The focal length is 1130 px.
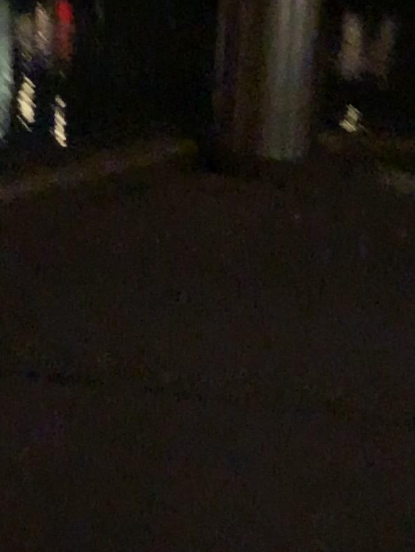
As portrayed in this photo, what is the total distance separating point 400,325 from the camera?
11.9ft

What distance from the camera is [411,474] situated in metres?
2.71

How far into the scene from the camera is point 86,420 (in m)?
2.89

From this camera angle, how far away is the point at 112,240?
4.28 m

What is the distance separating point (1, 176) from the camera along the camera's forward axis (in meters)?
4.63

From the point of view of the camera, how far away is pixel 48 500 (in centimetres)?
255

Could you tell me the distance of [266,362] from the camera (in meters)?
3.28

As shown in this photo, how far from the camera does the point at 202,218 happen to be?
4575 mm
